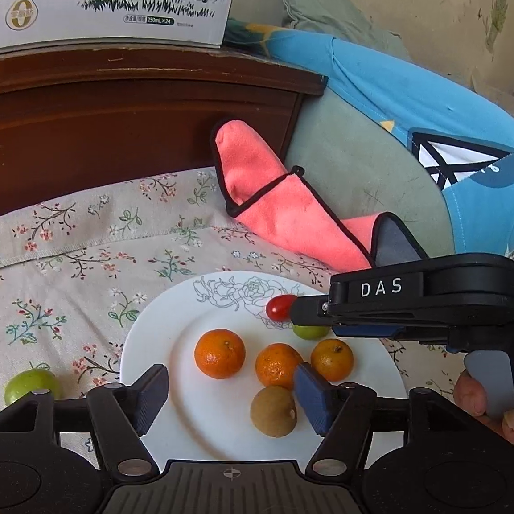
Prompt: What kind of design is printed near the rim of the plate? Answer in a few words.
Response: grey flower line drawing

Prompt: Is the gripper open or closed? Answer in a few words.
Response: it is open

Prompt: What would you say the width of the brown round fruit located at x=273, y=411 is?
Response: 2.8 centimeters.

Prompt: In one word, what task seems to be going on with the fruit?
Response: sorting

